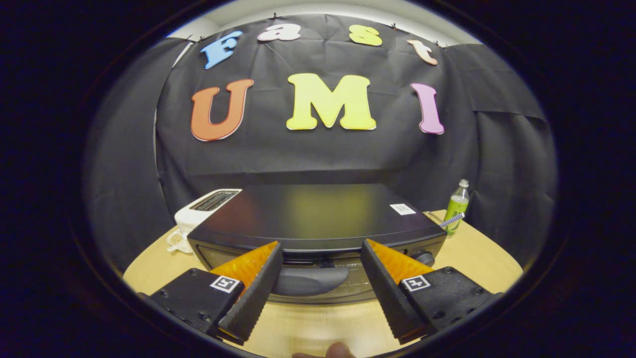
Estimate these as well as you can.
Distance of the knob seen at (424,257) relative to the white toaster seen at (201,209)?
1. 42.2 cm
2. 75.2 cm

1

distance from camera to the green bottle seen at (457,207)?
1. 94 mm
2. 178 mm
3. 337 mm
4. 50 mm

3

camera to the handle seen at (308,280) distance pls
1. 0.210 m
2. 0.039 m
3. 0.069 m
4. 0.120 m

4

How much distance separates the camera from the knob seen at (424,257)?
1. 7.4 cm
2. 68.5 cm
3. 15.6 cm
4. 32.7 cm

3

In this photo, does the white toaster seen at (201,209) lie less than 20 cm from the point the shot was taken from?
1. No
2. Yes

1

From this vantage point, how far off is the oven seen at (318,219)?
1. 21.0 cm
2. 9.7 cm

1

